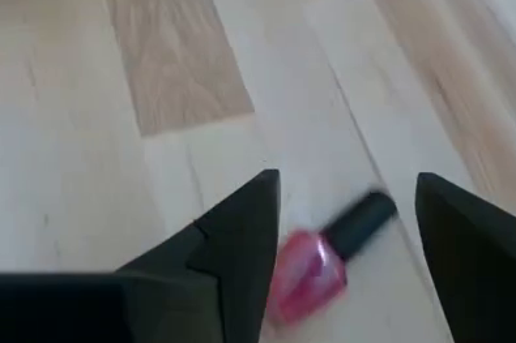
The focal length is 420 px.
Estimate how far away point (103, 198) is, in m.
0.149
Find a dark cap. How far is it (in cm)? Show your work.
Pixel: (359, 222)
Endpoints: (346, 209), (373, 235)
Span in pixels = √((373 − 346)² + (235 − 209)²) = 37 px
True span ≈ 1.5 cm
Depth = focal length × true span / span in pixels = 420 × 1.5 / 37 = 17.0 cm
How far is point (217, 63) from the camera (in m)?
0.188
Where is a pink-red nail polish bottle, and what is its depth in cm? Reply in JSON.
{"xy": [306, 266], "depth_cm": 14.5}
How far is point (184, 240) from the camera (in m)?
0.068
